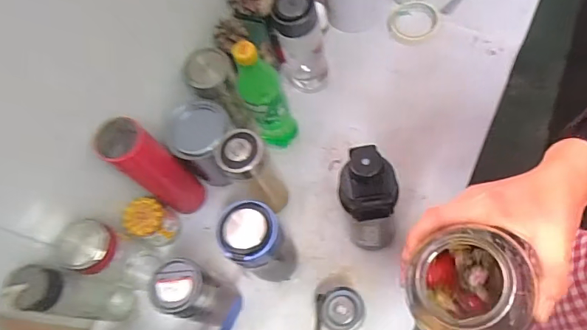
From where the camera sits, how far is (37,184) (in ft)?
3.08

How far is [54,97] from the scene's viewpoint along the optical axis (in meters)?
0.89

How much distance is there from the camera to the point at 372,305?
681 millimetres

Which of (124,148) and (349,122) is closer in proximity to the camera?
(124,148)

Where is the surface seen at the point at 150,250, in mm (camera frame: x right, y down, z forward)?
(-225, 137, 746)

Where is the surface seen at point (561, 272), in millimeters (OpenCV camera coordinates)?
(177, 71, 283)

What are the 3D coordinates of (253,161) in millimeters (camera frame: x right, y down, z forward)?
(-51, -4, 615)

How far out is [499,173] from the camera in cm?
130.9

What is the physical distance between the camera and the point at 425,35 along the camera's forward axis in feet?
2.66

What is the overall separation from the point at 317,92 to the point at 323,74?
0.04 meters

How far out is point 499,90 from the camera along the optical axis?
0.76 metres

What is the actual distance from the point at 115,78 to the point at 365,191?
0.59 metres

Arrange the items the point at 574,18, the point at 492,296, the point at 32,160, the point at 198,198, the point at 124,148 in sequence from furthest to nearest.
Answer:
the point at 574,18
the point at 32,160
the point at 198,198
the point at 124,148
the point at 492,296

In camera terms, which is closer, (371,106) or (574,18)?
(371,106)

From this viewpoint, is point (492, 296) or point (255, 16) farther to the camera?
point (255, 16)

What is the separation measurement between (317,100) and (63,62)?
444 mm

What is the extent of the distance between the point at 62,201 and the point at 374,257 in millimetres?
639

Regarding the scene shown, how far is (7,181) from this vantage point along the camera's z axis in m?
0.92

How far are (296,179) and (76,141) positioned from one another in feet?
1.55

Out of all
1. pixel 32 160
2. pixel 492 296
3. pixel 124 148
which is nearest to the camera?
pixel 492 296

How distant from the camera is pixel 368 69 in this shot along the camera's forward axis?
2.673ft

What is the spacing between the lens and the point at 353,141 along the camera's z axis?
2.560ft

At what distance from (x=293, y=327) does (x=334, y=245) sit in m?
0.14
